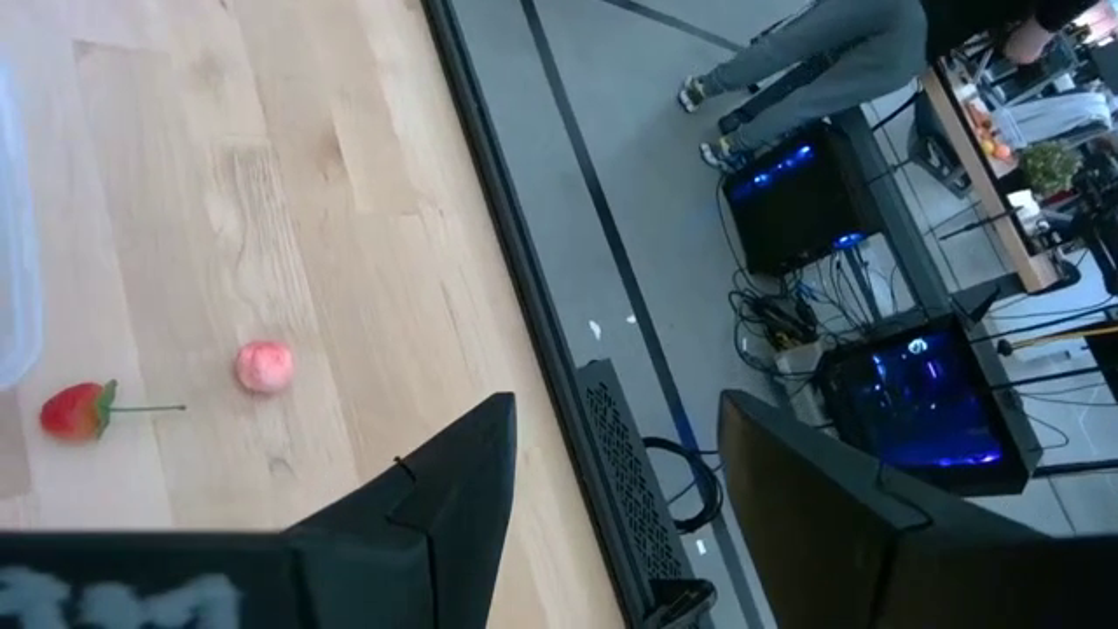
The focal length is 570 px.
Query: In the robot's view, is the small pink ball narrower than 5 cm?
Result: yes
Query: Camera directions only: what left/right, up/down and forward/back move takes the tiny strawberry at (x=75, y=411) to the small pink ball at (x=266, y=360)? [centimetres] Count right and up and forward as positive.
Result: 6.3, 2.0, 5.0
